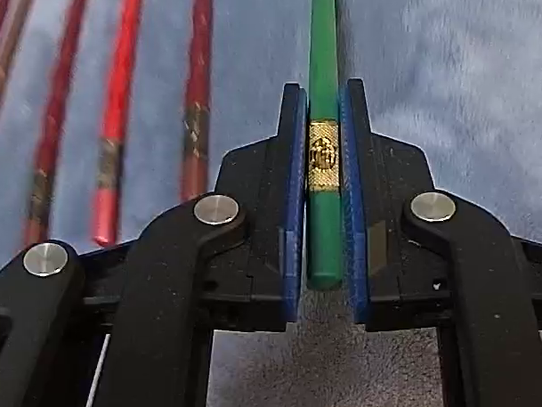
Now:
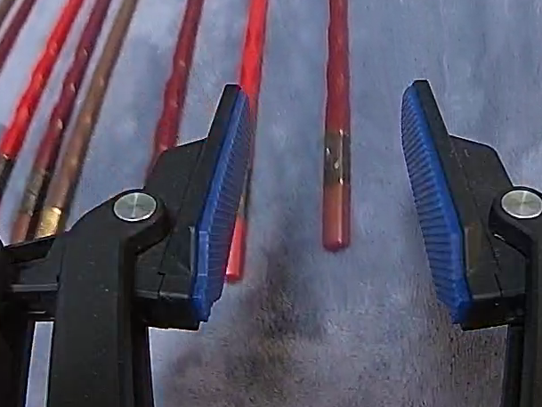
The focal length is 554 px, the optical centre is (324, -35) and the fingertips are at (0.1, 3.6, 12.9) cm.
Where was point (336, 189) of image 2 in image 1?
[192, 160]
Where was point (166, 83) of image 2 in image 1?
[55, 69]
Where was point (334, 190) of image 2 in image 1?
[191, 161]
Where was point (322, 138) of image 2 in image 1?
[183, 113]
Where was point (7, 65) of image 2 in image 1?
out of view
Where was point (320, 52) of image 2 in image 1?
[186, 32]
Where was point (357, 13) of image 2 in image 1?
out of view
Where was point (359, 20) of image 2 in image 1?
out of view
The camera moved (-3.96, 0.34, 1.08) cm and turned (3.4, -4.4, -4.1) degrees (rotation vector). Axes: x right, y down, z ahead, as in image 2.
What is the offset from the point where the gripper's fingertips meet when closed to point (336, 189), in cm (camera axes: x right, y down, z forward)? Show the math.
Same point in image 1: (192, 160)
Lens distortion: too large to triangulate
Estimated depth ≈ 16.3 cm
Right of the camera ≈ 0.4 cm
Down from the camera ≈ 7.0 cm
From the fingertips = (right, down, depth) − fingertips = (0.4, 7.0, 16.3) − (0.1, 3.6, 12.9) = (0.3, 3.4, 3.4) cm
If I closed now, would that point be between the fingertips? no
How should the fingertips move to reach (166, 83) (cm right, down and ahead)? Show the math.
Same point in image 1: (55, 69)
Lens distortion: too large to triangulate
Estimated depth ≈ 20.2 cm
Right of the camera ≈ -6.0 cm
Down from the camera ≈ 4.5 cm
From the fingertips = (right, down, depth) − fingertips = (-6.0, 4.5, 20.2) − (0.1, 3.6, 12.9) = (-6.1, 0.9, 7.3) cm
If I closed now, would that point be between the fingertips? no
